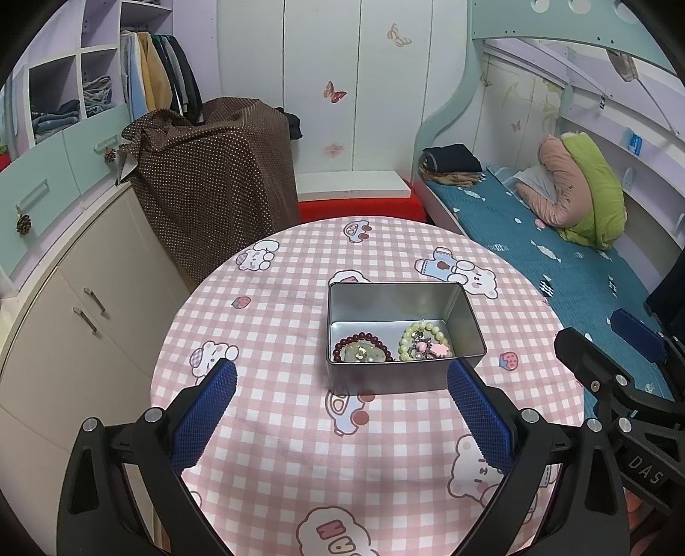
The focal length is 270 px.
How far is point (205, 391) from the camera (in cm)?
7.9
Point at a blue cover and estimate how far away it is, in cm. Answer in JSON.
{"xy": [505, 219], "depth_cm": 108.7}
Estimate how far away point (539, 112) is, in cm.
116.2
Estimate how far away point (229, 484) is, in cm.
17.8
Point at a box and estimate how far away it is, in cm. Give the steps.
Location: (381, 309)
Endpoints: (405, 281), (406, 392)
Span in the image = √((406 − 405)² + (392 − 281)²) = 111 px
True span ≈ 11.4 cm
Distance from the camera = focal length × true span ÷ span in the image = 270 × 11.4 ÷ 111 = 27.7 cm
